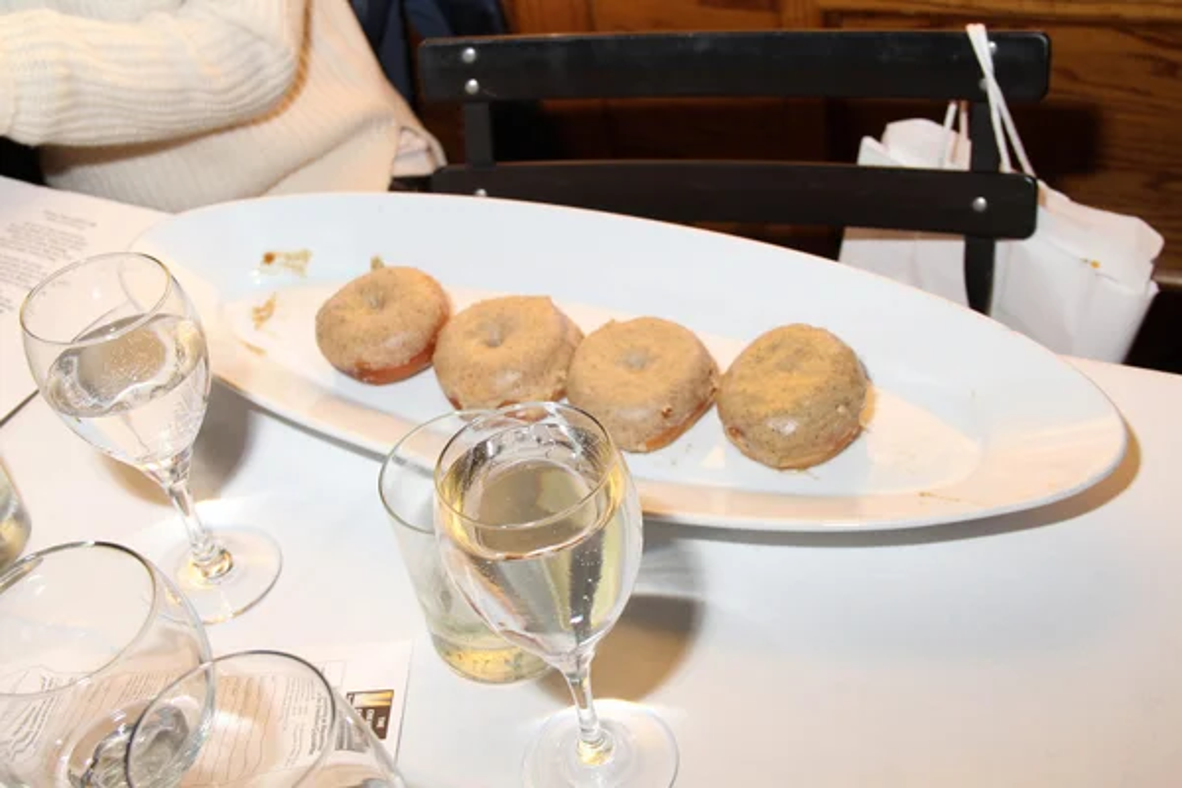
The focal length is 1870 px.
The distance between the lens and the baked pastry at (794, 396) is 887mm.
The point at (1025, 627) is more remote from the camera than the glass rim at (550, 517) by 115mm.
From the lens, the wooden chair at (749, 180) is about 1128mm away.
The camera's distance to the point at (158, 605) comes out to 728mm.
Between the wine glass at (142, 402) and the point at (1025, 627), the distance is 404mm.
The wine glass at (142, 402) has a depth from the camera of 843mm.
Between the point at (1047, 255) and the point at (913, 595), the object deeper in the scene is the point at (1047, 255).
